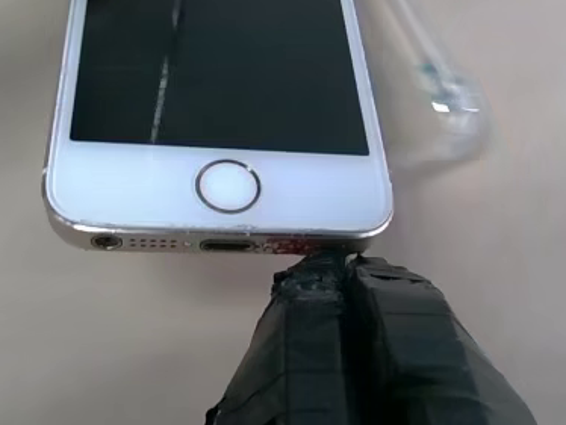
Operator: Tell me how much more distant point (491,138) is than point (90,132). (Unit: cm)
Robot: Roughly 3.9 centimeters farther from the camera.
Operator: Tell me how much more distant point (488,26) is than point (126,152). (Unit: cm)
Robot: Roughly 5.1 centimeters farther from the camera.
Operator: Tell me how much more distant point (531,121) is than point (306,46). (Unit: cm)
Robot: Roughly 2.3 centimeters farther from the camera.
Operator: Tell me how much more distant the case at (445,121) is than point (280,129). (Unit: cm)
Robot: Roughly 3.3 centimeters farther from the camera.
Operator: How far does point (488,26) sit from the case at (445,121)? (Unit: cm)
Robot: The distance is about 3.1 centimeters.
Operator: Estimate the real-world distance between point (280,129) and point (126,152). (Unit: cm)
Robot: Straight line: 2.7 centimeters.
